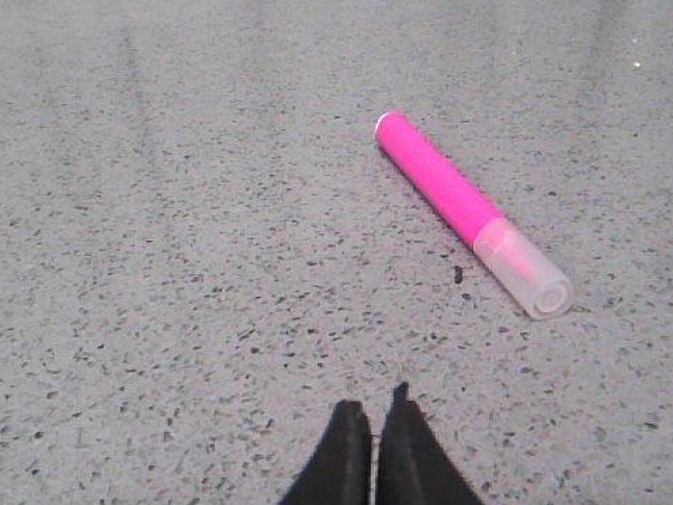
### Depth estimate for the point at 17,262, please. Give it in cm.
~24.8 cm.

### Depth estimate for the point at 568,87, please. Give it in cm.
~34.4 cm.

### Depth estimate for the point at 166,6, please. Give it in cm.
~50.8 cm.

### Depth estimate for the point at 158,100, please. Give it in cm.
~36.3 cm.

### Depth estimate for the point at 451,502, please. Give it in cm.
~8.1 cm.

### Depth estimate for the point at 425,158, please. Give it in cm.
~26.4 cm.

